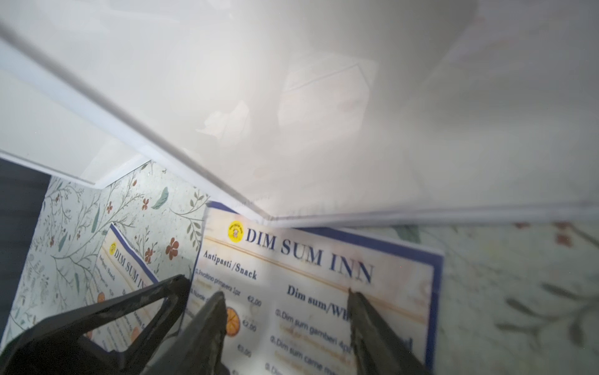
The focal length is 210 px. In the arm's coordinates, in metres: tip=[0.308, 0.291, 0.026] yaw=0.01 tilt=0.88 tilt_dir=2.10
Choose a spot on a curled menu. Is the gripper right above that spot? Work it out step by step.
Curled menu: pixel (285, 275)
Spot straight below the gripper: (307, 297)
Gap right in the image ≈ -0.013 m
Gap up in the image ≈ 0.009 m
Image right, in the arm's axes = (cos(yaw), sin(yaw)) = (cos(0.01), sin(0.01)) = (1.000, 0.010)
Image up, in the arm's axes = (-sin(yaw), cos(yaw)) = (-0.010, 1.000)
Move = gap right · image right + gap up · image up = -0.013 · (1.000, 0.010) + 0.009 · (-0.010, 1.000) = (-0.013, 0.009) m
Goal = tip + move = (0.308, 0.291) + (-0.013, 0.009) = (0.295, 0.300) m
Distance to move = √((-0.013)² + 0.009²) = 0.016 m
Lined up (within 0.02 m)? 0.016 < 0.02, so yes
